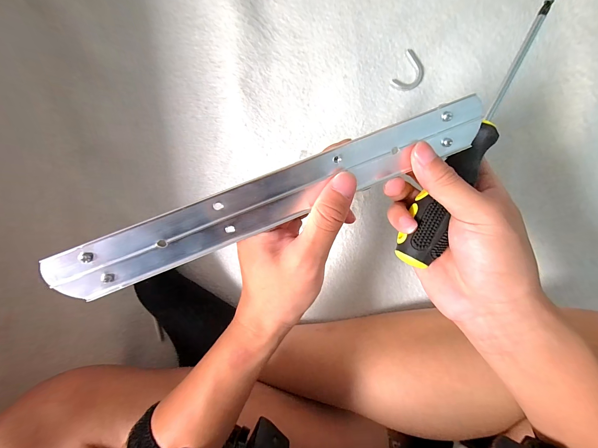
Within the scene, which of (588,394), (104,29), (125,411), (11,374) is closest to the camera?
(588,394)

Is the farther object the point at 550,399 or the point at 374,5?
the point at 374,5

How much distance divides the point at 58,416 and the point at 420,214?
327 millimetres

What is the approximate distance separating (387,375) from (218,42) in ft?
1.415

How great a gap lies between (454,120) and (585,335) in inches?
8.51

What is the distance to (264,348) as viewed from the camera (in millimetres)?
176

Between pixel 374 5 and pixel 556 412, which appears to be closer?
pixel 556 412

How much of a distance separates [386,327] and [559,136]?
284 millimetres

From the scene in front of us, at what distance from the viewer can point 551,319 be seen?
0.145 m

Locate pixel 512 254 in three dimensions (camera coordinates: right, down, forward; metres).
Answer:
(0.117, 0.017, 0.141)

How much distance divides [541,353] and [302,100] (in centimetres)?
32.2

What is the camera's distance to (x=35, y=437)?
200 millimetres

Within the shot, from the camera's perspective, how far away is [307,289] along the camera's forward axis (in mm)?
161

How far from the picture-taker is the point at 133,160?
1.151ft

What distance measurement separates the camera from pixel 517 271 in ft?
0.466

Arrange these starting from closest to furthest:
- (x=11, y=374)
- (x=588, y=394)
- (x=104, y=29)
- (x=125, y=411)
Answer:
1. (x=588, y=394)
2. (x=125, y=411)
3. (x=11, y=374)
4. (x=104, y=29)

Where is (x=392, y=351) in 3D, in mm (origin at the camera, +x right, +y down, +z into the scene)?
(92, 126, 255)

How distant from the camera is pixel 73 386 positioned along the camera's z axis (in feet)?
0.774

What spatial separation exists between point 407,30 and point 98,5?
42.0 centimetres

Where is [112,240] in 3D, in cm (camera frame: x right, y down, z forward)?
(-10.2, 0.9, 14.2)

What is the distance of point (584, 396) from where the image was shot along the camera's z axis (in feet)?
0.475

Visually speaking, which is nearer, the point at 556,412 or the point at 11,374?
the point at 556,412

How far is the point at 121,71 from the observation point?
35.5 centimetres
